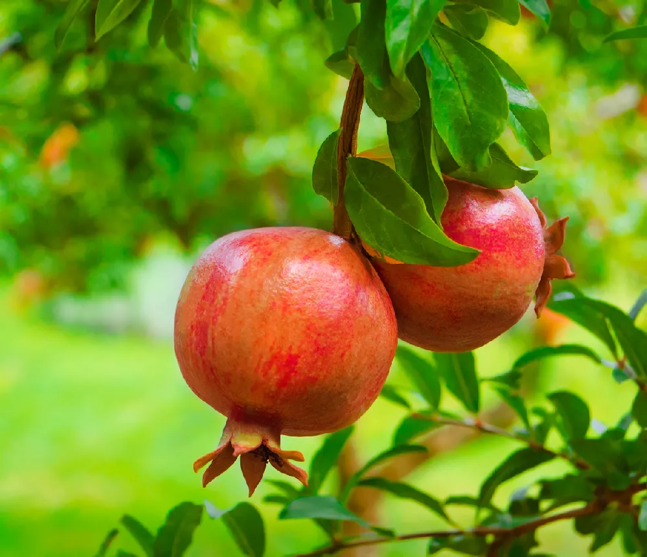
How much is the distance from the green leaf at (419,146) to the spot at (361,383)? That's roughly 9.6 cm.
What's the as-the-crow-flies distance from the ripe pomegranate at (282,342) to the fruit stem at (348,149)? Just about 8.7 cm.
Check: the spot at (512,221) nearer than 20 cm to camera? nope
